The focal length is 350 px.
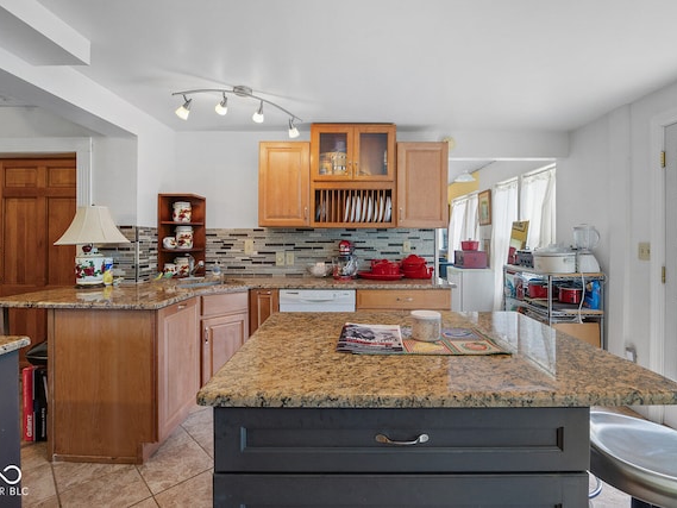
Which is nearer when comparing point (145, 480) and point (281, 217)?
point (145, 480)

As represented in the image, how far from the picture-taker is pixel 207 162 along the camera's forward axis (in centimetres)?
345

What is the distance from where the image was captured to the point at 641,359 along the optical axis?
261 cm

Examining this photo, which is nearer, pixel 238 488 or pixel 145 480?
pixel 238 488

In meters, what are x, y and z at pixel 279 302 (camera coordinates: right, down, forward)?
(-0.48, 0.40, 2.84)

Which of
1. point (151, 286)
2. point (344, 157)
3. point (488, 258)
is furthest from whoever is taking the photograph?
point (488, 258)

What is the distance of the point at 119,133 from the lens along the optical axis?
9.12 ft

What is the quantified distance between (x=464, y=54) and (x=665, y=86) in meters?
1.55

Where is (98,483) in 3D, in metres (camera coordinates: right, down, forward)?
(-1.24, 1.19, 1.81)

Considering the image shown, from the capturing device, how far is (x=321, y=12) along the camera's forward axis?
167 cm

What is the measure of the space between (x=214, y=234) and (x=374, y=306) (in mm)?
1748

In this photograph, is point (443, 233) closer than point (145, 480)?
No

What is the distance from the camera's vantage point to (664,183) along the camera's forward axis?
243 cm

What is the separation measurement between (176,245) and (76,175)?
98 cm

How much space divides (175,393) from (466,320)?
1.81 metres

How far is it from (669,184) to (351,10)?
2434 mm

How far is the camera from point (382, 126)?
3.10 metres

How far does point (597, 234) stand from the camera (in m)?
3.02

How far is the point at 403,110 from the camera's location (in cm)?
287

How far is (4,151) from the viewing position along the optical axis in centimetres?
294

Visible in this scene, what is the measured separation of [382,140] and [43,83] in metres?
2.39

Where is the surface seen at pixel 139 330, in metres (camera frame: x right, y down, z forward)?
(-1.10, 0.42, 1.94)

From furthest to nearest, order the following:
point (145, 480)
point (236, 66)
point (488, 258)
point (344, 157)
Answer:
point (488, 258)
point (344, 157)
point (236, 66)
point (145, 480)
